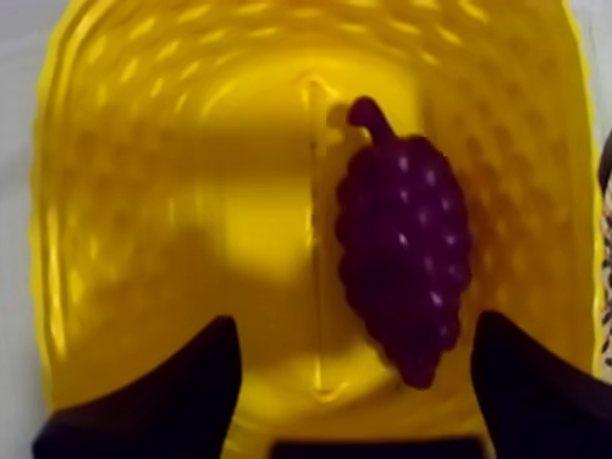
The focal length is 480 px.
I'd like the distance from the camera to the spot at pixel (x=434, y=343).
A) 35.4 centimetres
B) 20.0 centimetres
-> B
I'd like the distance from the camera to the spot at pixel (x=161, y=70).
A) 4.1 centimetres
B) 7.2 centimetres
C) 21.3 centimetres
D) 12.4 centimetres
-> C
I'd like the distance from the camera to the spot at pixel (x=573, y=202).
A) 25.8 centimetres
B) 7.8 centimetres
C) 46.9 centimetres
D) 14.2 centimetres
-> D
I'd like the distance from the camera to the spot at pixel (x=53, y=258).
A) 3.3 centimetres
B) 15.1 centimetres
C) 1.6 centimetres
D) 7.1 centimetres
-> B
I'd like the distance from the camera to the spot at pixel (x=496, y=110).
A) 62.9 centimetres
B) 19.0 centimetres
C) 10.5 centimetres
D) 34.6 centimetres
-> B
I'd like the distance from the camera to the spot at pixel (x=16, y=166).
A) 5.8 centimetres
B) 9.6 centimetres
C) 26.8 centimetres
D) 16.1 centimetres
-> C
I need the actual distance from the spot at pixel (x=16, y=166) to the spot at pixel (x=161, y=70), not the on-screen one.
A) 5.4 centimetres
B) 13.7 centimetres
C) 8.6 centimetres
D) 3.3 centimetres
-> B
